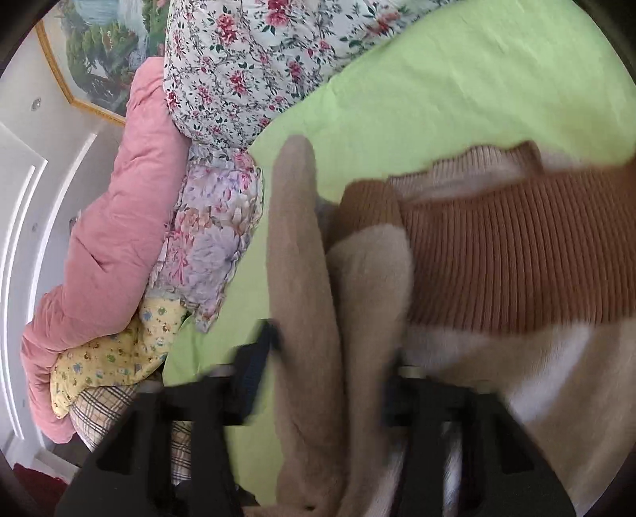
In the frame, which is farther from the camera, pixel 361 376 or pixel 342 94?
pixel 342 94

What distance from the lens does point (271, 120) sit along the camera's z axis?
409 mm

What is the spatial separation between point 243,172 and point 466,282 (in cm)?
53.0

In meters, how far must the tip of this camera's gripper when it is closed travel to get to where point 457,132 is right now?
0.183

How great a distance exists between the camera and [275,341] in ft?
0.344

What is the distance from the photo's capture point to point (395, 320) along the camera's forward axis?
0.101m

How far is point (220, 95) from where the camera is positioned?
347 millimetres

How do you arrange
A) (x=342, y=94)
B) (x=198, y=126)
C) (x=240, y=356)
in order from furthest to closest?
1. (x=198, y=126)
2. (x=342, y=94)
3. (x=240, y=356)

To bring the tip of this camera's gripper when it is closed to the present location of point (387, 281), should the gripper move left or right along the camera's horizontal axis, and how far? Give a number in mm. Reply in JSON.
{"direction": "right", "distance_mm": 33}

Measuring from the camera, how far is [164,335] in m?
0.570

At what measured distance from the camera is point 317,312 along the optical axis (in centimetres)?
10.3

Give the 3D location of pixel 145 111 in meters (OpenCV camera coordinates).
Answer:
(-0.474, -0.419, 0.462)

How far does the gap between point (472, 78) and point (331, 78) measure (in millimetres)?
193

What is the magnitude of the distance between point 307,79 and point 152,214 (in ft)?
1.610

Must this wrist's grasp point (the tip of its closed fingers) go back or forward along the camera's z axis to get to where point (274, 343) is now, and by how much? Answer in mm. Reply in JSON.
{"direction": "back", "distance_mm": 25}

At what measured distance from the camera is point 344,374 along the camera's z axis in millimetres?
99

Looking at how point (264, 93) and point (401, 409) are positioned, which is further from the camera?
point (264, 93)

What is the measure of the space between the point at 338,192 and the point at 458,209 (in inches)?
6.86

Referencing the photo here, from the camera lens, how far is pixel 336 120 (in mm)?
286

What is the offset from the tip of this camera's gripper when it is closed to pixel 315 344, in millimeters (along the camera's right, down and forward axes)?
(-1, -1, -31)

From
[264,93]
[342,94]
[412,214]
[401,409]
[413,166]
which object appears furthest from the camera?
[264,93]

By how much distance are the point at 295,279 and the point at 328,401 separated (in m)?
0.056

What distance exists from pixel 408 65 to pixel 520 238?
197mm

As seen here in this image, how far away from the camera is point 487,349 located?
91mm

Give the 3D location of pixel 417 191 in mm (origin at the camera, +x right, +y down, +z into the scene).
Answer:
(77, -52, 168)

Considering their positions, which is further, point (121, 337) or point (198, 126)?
point (121, 337)

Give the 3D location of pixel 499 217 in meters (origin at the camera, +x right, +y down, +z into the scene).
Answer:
(0.103, -0.024, 0.106)
